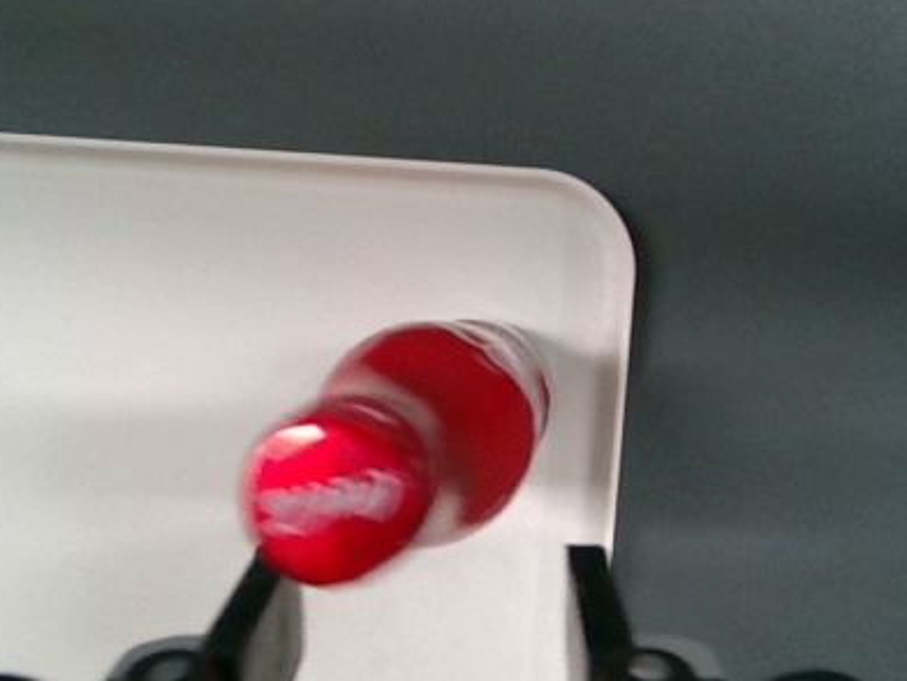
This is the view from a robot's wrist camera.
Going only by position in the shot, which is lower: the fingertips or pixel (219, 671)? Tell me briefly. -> In the shot, pixel (219, 671) appears lower than the fingertips.
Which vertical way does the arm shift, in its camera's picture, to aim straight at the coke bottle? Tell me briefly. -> Needs to go up.
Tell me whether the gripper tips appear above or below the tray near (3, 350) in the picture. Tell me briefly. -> In the picture, the gripper tips are below the tray near (3, 350).
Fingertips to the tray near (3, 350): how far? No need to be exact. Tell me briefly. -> Roughly 0.24 meters.
